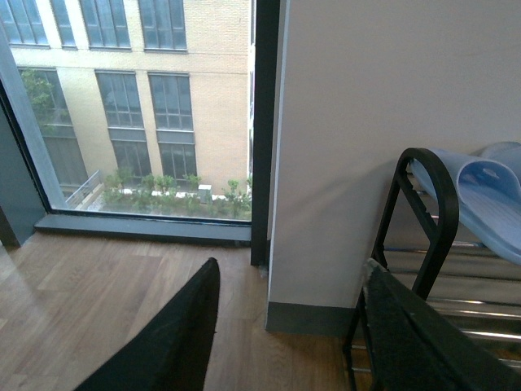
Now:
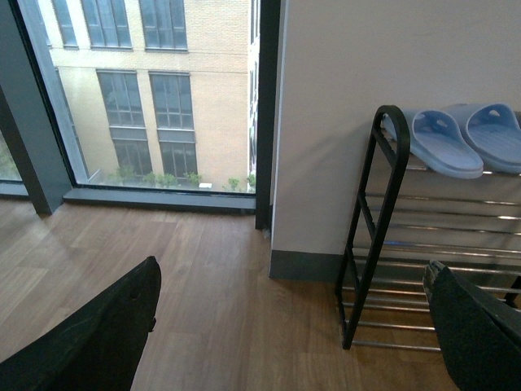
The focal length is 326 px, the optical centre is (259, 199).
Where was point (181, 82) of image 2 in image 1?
[181, 83]
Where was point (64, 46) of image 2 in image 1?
[62, 47]
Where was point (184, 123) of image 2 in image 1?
[183, 124]
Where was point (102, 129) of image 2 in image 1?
[101, 129]
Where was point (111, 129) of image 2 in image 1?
[109, 130]
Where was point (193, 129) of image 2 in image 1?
[192, 130]
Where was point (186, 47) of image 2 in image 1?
[185, 48]
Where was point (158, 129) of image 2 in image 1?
[157, 131]
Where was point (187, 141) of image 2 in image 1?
[187, 142]
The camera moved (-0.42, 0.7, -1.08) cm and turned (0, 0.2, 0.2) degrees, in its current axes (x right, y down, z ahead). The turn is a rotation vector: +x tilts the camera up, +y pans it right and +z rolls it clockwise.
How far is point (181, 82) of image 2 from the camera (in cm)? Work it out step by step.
Match in image 1: (181, 83)
Lens distortion: small
With the camera's turn undone = (181, 83) rotated by (0, -0.2, -0.2) degrees = (179, 83)
Shift in x = 179 − 181 = -2 px, too small to triangulate
Depth ≈ 107.3 cm
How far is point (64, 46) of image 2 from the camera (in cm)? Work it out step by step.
Match in image 1: (62, 47)
Lens distortion: small
With the camera's turn undone = (62, 47) rotated by (0, -0.2, -0.2) degrees = (60, 47)
Shift in x = 60 − 64 = -4 px, too small to triangulate
Depth ≈ 106.4 cm
